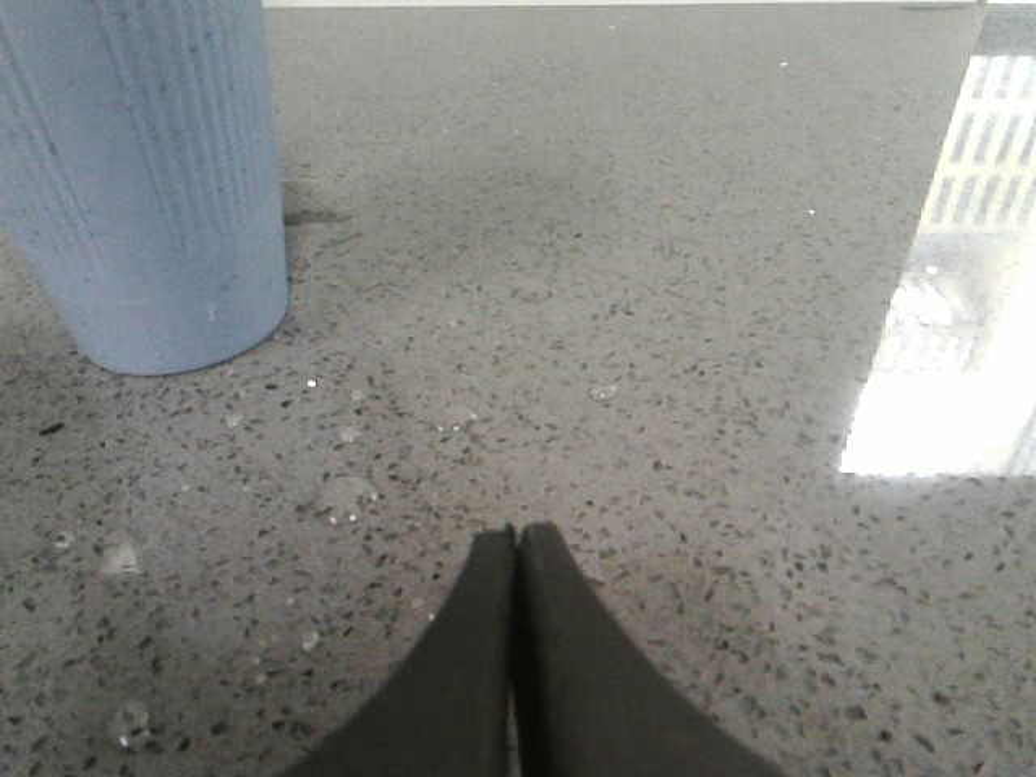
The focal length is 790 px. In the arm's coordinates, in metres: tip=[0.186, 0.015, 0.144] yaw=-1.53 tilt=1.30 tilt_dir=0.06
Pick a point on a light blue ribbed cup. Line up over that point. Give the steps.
Light blue ribbed cup: at (138, 180)
Where the gripper would land: (539, 698)
Error right in the picture ≈ -0.078 m
Error up in the picture ≈ 0.084 m
Picture right, in the arm's axes = (cos(yaw), sin(yaw)) = (cos(-1.53), sin(-1.53)) = (0.041, -0.999)
Picture up, in the arm's axes = (-sin(yaw), cos(yaw)) = (0.999, 0.041)
Move = error right × picture right + error up × picture up = -0.078 × (0.041, -0.999) + 0.084 × (0.999, 0.041) = (0.081, 0.081) m
New position = tip + move = (0.186, 0.015) + (0.081, 0.081) = (0.267, 0.096) m
Length of the move = √(0.081² + 0.081²) = 0.115 m
Lined up before moving (within 0.02 m)? 0.115 ≥ 0.02, so no
